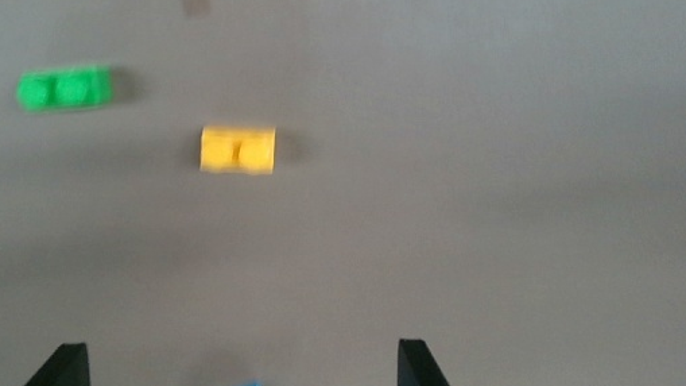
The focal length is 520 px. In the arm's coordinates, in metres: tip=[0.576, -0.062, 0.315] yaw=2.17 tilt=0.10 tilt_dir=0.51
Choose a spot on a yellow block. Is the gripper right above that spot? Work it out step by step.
Yellow block: at (243, 150)
Spot straight below the gripper: (270, 163)
Error right in the image ≈ -0.022 m
Error up in the image ≈ 0.012 m
Image right, in the arm's axes = (cos(yaw), sin(yaw)) = (cos(2.17), sin(2.17)) = (-0.564, 0.826)
Image up, in the arm's axes = (-sin(yaw), cos(yaw)) = (-0.826, -0.564)
Move = error right × image right + error up × image up = -0.022 × (-0.564, 0.826) + 0.012 × (-0.826, -0.564) = (0.002, -0.025) m
Target = tip + move = (0.576, -0.062) + (0.002, -0.025) = (0.578, -0.087) m
Length of the move = √(0.002² + (-0.025)²) = 0.025 m
Lined up (within 0.02 m)? 0.025 ≥ 0.02, so no
